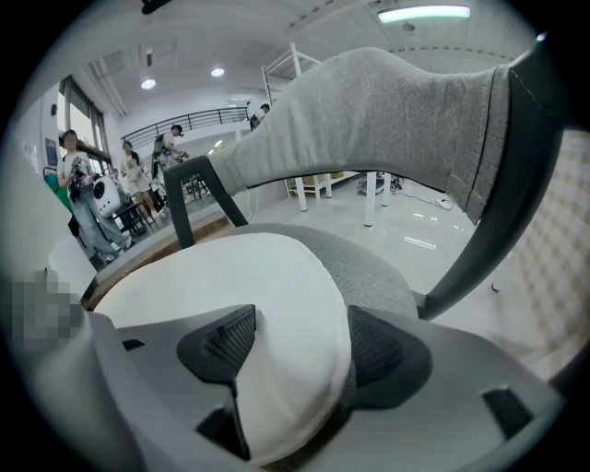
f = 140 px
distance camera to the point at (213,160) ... 11.4 inches
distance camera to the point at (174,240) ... 42.8 inches
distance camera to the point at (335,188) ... 83.8 inches
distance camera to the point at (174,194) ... 9.8 inches
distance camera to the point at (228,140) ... 211.2 inches
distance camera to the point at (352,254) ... 7.4 inches
